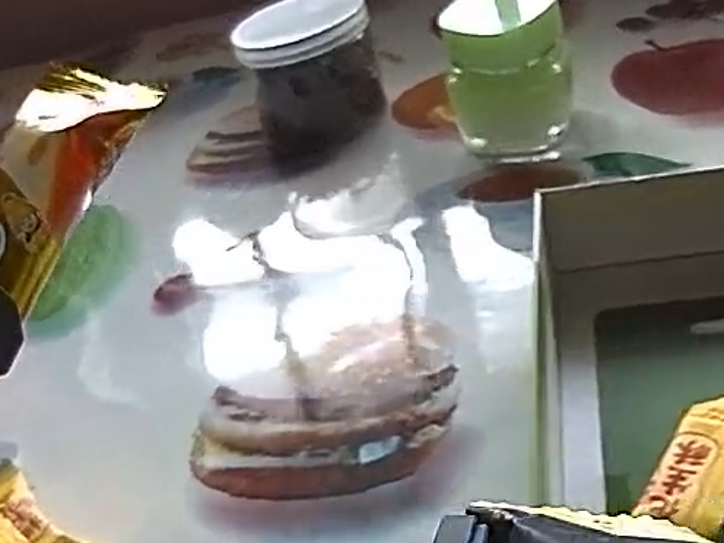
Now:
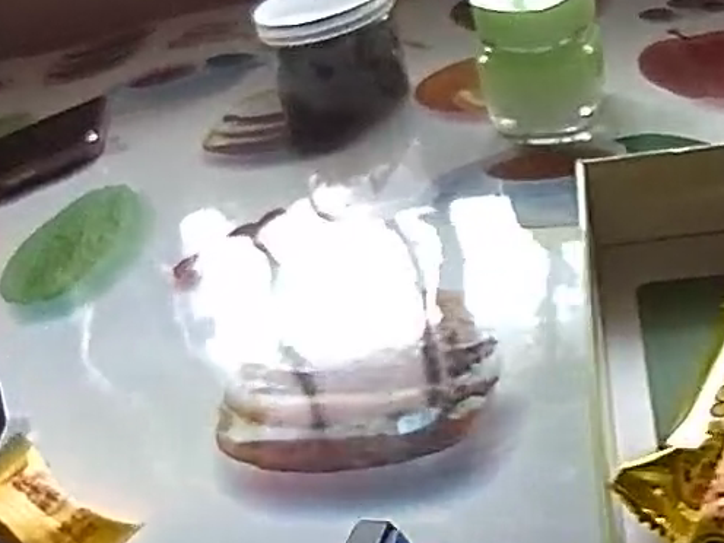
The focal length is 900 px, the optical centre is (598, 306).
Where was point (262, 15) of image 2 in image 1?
[239, 37]
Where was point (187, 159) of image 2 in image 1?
[171, 178]
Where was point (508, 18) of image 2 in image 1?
[475, 40]
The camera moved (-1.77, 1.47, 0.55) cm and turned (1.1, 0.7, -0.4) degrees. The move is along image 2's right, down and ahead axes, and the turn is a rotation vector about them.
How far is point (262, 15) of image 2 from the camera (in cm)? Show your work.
In image 1: (239, 37)
Lens distortion: too large to triangulate
Depth by eye ≈ 40.2 cm
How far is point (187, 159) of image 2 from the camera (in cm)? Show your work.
In image 1: (171, 178)
Lens distortion: too large to triangulate
Depth by eye ≈ 41.9 cm
